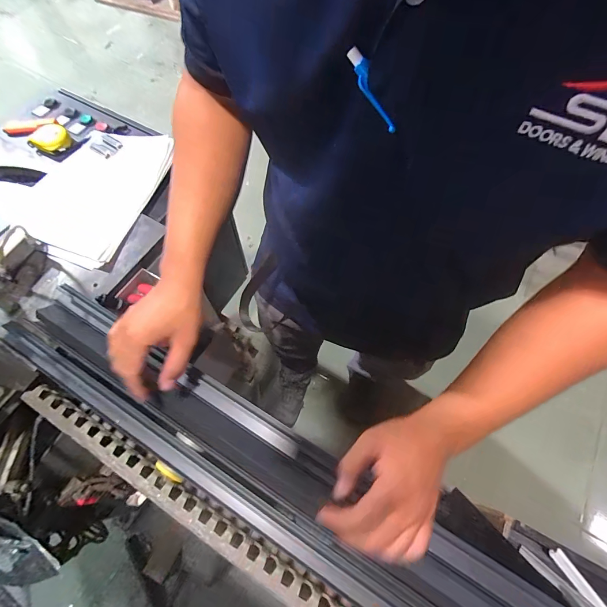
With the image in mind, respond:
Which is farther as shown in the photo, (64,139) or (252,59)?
(64,139)

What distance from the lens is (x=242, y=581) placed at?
47.09 inches

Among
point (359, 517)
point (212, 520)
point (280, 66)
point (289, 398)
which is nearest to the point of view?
point (280, 66)

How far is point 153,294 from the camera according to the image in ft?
1.390

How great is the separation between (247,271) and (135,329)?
30.59 inches

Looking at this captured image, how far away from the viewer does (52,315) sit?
1.738 ft

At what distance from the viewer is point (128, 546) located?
1184mm

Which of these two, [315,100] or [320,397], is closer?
[315,100]

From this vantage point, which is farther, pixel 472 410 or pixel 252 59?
pixel 472 410

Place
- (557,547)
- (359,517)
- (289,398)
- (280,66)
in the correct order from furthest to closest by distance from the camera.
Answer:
(289,398)
(557,547)
(359,517)
(280,66)

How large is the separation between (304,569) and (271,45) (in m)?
0.558

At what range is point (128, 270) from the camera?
1.956 ft

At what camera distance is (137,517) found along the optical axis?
122.1 cm

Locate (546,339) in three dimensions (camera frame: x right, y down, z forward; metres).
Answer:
(0.240, 0.035, 0.346)

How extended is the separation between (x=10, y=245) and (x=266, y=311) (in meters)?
0.434

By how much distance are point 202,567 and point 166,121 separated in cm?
252.6

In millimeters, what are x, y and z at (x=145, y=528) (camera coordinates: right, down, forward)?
(-553, 783, 1222)

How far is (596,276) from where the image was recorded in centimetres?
32.0

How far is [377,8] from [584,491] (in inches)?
65.93

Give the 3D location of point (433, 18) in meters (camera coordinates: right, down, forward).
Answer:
(0.066, -0.145, 0.173)

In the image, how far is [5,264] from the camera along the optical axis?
1.836 ft

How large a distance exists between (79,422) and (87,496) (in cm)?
28.3

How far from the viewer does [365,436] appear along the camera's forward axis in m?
0.391
